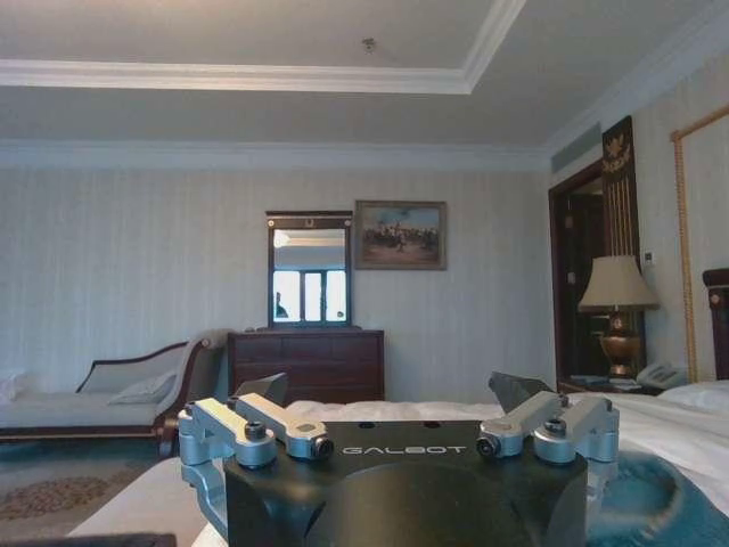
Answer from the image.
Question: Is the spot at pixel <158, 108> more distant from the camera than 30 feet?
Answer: no

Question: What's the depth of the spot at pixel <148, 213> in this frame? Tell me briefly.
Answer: Approximately 12.6 feet.

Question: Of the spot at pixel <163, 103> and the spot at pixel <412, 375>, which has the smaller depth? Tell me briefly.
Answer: The spot at pixel <163, 103>.

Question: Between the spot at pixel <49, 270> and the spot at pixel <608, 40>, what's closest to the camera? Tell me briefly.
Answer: the spot at pixel <608, 40>

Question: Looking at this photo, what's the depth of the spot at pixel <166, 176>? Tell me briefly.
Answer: Somewhere near 12.7 feet.

